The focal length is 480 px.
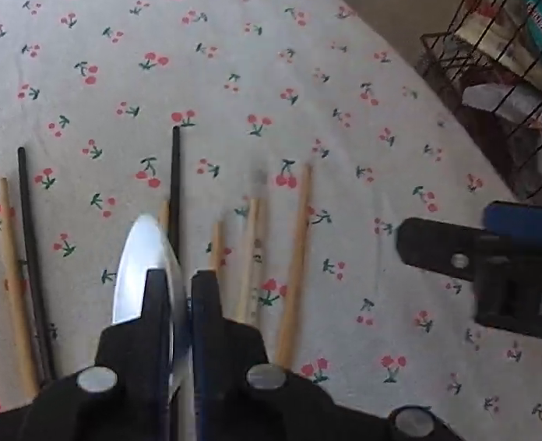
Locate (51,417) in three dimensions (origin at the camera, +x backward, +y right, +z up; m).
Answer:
(-0.063, -0.032, -0.031)

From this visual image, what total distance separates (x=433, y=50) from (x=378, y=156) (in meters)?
0.28

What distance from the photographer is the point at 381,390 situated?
229 millimetres

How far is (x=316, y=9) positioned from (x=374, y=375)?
247 mm

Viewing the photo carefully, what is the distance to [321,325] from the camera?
0.774ft

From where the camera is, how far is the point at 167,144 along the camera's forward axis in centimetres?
25.4

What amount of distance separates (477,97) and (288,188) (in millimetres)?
289

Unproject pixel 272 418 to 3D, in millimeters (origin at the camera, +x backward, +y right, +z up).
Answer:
(-74, 1, -32)

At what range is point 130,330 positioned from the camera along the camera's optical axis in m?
0.09

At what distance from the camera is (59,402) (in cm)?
6.7

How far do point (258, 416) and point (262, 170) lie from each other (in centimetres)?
19.6

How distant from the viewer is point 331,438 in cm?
6.6

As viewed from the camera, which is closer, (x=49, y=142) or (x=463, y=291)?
(x=49, y=142)

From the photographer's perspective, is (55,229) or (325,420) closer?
(325,420)

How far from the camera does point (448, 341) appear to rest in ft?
0.81

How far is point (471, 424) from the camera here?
9.03 inches

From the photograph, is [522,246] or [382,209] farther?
[382,209]
